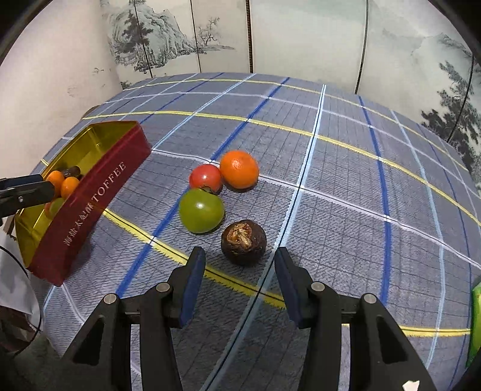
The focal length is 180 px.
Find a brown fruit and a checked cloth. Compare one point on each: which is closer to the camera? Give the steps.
Brown fruit: at (243, 242), depth ≈ 12.7 cm
Checked cloth: at (346, 186), depth ≈ 17.7 cm
Compare the depths: 12.7 < 17.7
Closer: brown fruit
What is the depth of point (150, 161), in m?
0.223
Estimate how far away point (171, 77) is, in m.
0.529
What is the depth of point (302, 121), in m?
0.261
